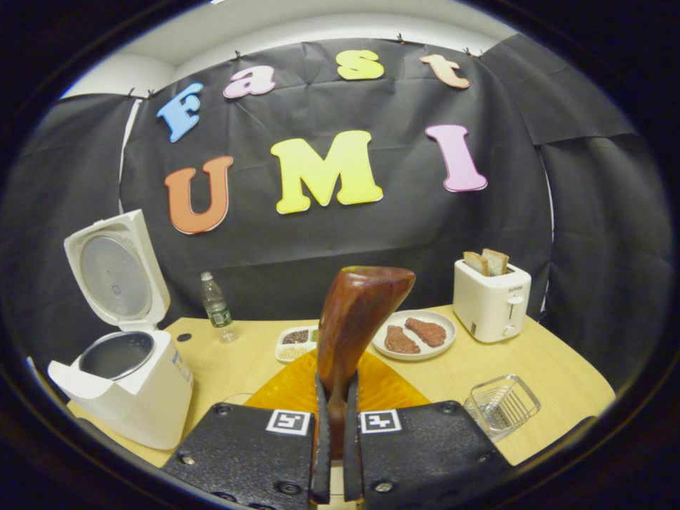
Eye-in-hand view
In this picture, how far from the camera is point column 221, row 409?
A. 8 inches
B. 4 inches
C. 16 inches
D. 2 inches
D. 2 inches
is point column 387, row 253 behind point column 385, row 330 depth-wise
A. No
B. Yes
B. Yes
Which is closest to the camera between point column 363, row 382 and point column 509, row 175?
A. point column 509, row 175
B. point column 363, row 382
B. point column 363, row 382
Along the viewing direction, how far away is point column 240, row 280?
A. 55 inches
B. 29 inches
B. 29 inches
